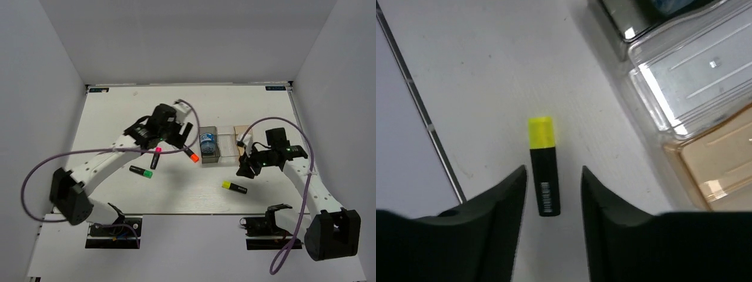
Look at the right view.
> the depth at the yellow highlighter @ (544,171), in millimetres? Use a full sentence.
The z-distance from the camera to the yellow highlighter @ (544,171) is 247 millimetres.
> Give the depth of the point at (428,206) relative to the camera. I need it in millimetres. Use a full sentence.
Measured from the camera, the point at (428,206) is 287 millimetres away.
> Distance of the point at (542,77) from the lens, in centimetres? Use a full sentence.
In this image, the depth of the point at (542,77) is roughly 26 centimetres.
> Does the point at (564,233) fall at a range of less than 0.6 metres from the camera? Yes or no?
Yes
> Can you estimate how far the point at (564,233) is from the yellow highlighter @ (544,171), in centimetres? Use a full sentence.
A straight line from the yellow highlighter @ (544,171) to the point at (564,233) would be 7 centimetres long.
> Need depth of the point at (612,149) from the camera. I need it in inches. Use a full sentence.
The distance between the lens and the point at (612,149) is 10 inches.
